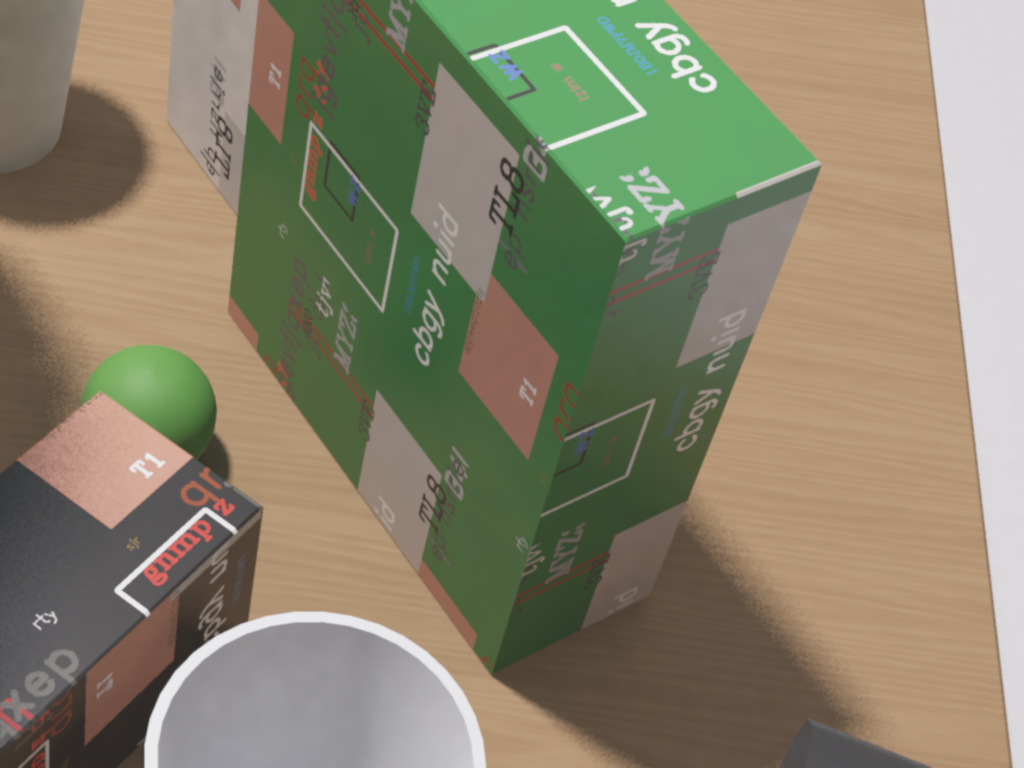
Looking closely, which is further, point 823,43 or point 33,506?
point 823,43

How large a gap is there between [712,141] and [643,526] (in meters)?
0.150

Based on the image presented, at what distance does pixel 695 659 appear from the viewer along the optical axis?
657 mm

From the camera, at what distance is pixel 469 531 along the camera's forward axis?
0.617 meters

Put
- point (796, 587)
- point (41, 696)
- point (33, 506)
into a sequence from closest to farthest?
point (41, 696)
point (33, 506)
point (796, 587)

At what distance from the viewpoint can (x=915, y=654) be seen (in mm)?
673

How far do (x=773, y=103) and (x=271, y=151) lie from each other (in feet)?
0.883

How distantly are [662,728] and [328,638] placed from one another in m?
0.141

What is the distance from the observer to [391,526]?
0.663 meters

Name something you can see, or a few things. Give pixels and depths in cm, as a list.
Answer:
- box [510,280]: 54.3 cm

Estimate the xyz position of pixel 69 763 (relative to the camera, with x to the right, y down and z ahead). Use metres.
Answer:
(-0.121, 0.104, 0.563)

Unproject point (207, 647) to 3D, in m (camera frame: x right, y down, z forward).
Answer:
(-0.078, 0.067, 0.528)

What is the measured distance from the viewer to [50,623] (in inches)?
21.39

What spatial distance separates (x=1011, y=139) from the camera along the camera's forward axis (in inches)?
73.96

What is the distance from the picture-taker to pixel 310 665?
550 mm

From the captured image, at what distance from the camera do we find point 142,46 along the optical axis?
2.599 ft

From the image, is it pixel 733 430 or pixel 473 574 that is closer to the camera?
pixel 473 574

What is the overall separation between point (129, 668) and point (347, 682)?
60 mm
